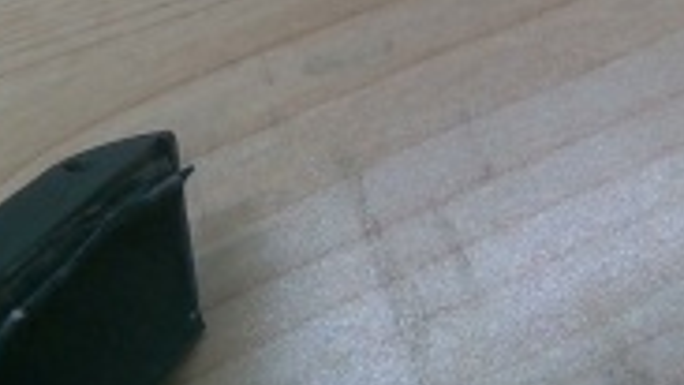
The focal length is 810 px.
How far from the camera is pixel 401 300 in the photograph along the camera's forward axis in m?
0.10

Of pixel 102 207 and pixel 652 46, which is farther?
pixel 652 46

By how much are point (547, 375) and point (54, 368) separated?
0.05m

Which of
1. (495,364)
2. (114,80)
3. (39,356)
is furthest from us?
(114,80)

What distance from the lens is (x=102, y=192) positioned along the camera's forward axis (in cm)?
7.7

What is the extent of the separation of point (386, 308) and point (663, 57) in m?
0.05

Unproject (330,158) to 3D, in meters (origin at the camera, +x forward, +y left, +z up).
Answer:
(0.108, 0.001, 0.005)

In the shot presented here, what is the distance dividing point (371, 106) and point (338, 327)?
2.9 cm

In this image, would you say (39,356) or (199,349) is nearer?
(39,356)

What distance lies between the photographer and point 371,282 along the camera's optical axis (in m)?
0.10

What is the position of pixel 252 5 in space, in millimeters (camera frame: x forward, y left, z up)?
(119, 12, 27)

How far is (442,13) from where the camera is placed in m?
0.11

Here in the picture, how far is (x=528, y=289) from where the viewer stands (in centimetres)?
9.7

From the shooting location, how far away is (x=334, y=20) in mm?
115

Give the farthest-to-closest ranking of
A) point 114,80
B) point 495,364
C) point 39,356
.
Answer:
point 114,80, point 495,364, point 39,356

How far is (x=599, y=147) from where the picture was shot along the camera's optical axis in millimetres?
102

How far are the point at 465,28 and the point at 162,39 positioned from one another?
0.140 feet

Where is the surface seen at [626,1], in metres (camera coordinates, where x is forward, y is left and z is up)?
(0.109, -0.040, 0.027)

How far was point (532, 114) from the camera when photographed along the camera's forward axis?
105 millimetres

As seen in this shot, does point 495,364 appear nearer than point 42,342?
No

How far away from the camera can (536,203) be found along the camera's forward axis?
0.10 metres

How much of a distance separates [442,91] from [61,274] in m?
0.06
